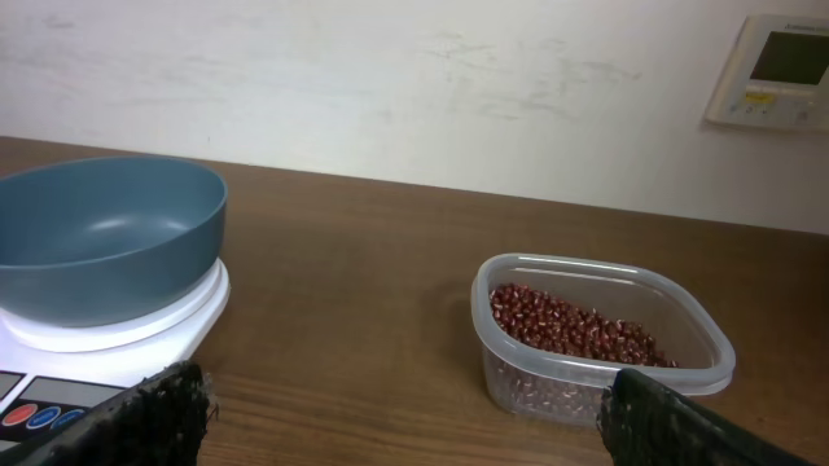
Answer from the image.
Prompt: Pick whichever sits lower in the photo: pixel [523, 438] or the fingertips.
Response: In the photo, pixel [523, 438] appears lower than the fingertips.

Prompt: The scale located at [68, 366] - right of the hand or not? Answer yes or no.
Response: no

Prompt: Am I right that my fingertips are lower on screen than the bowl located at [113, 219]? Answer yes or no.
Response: Yes.

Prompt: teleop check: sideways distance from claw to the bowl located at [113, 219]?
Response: The lateral move that lines the hand up with the bowl located at [113, 219] is 261 mm to the left.

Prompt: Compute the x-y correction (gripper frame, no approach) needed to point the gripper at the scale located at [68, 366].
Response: To line the gripper up with the scale located at [68, 366] in its own frame, it should move 220 mm to the left and 118 mm down.

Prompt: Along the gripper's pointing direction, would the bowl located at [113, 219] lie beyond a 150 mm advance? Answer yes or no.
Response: yes

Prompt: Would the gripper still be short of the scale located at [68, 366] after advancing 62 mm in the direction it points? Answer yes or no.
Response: yes

